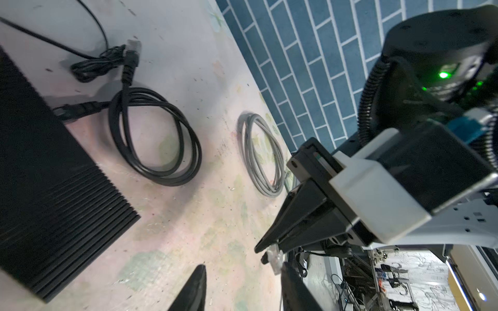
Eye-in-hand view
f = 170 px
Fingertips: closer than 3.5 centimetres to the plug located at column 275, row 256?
No.
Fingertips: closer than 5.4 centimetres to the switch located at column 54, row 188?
No.
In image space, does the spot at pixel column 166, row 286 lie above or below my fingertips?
Below.
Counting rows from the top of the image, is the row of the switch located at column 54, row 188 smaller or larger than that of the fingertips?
Smaller.
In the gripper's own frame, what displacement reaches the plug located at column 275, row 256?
2.9 centimetres to the right; 3.7 centimetres down; 3.8 centimetres forward.
